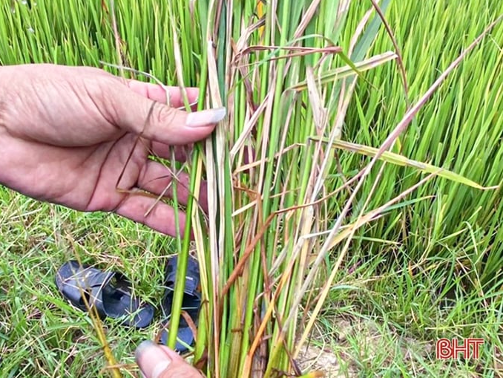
Prompt: How wide must the gripper open to fit around the black sandal at pixel column 102, row 294? No need to be exact.
Response: Approximately 0.1 m.

Prompt: How far into the scene is the black sandal at pixel column 102, row 294, counting from the camera? No need to be exact.
Response: Its depth is about 1.9 m.

